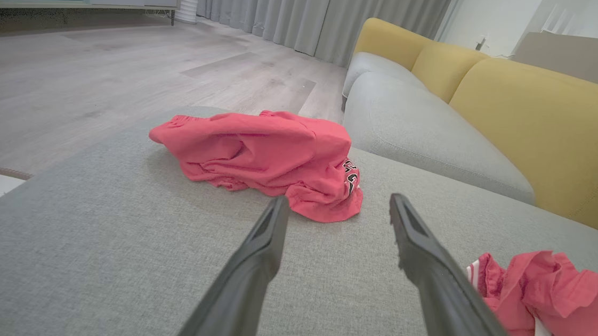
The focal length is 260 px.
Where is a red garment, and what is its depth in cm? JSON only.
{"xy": [276, 152], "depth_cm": 26.2}
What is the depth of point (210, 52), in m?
2.085
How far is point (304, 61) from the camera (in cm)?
300.9
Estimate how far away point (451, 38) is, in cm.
277.6
